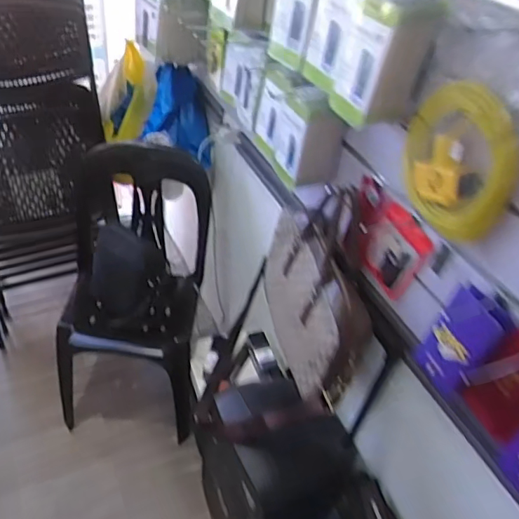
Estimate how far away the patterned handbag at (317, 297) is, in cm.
96.0
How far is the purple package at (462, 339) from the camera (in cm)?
72.0
